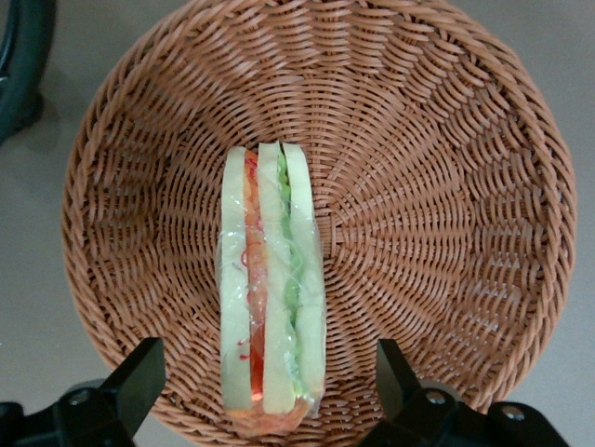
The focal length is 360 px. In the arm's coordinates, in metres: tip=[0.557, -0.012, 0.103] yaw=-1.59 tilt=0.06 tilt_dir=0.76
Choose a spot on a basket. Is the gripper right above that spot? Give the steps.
Basket: pixel (446, 186)
Going straight down, the gripper lands at: (273, 343)
Error right in the picture ≈ 0.107 m
Error up in the picture ≈ 0.069 m
Picture right, in the arm's axes = (cos(yaw), sin(yaw)) = (cos(-1.59), sin(-1.59)) = (-0.019, -1.000)
Picture up, in the arm's axes = (-sin(yaw), cos(yaw)) = (1.000, -0.019)
Move = error right · picture right + error up · picture up = 0.107 · (-0.019, -1.000) + 0.069 · (1.000, -0.019) = (0.067, -0.108) m
Goal = tip + move = (0.557, -0.012) + (0.067, -0.108) = (0.624, -0.120) m
Distance to move = √(0.067² + (-0.108)²) = 0.127 m
Lined up (within 0.02 m)? 0.127 ≥ 0.02, so no
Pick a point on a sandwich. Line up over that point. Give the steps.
Sandwich: pixel (270, 307)
Going straight down, the gripper lands at: (273, 343)
Error right in the picture ≈ 0.000 m
Error up in the picture ≈ 0.018 m
Picture right, in the arm's axes = (cos(yaw), sin(yaw)) = (cos(-1.59), sin(-1.59)) = (-0.019, -1.000)
Picture up, in the arm's axes = (-sin(yaw), cos(yaw)) = (1.000, -0.019)
Move = error right · picture right + error up · picture up = 0.000 · (-0.019, -1.000) + 0.018 · (1.000, -0.019) = (0.018, 0.000) m
Goal = tip + move = (0.557, -0.012) + (0.018, 0.000) = (0.575, -0.012) m
Distance to move = √(0.018² + 0.000²) = 0.018 m
Lined up to begin with (within 0.02 m)? 0.018 < 0.02, so yes
